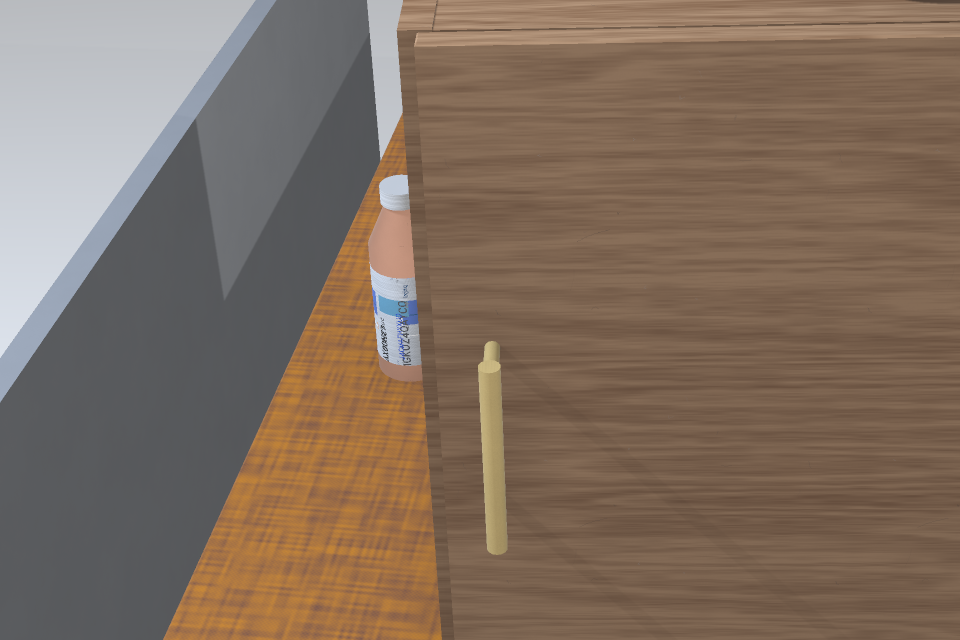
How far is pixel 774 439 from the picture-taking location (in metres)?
0.811

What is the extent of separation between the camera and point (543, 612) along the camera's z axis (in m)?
0.888

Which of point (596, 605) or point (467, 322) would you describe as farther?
point (596, 605)

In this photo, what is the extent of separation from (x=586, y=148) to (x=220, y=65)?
0.726m

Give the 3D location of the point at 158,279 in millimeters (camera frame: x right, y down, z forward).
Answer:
(-252, -32, 1234)

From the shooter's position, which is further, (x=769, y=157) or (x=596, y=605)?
(x=596, y=605)

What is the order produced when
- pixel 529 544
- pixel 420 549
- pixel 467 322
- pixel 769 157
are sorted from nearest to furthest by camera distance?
pixel 769 157
pixel 467 322
pixel 529 544
pixel 420 549

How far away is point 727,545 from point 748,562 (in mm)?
17

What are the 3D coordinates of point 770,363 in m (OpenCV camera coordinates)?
(0.145, 0.022, 0.784)

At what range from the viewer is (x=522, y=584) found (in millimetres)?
876

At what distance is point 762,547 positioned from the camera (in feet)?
2.798

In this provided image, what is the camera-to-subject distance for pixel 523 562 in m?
0.867

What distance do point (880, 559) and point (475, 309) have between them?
0.270 metres

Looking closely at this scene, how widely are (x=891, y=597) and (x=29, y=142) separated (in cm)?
266.5

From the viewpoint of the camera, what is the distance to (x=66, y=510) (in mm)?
1087

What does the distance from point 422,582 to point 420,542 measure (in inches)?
1.52

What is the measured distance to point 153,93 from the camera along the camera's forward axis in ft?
11.112

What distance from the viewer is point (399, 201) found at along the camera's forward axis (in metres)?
1.131

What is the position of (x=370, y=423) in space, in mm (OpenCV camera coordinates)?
(-81, 77, 1165)

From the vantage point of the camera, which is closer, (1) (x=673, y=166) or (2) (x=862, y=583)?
(1) (x=673, y=166)

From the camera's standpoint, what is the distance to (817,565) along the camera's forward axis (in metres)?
0.858

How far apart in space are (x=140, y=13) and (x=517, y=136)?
3211mm

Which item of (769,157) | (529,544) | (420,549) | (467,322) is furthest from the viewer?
(420,549)
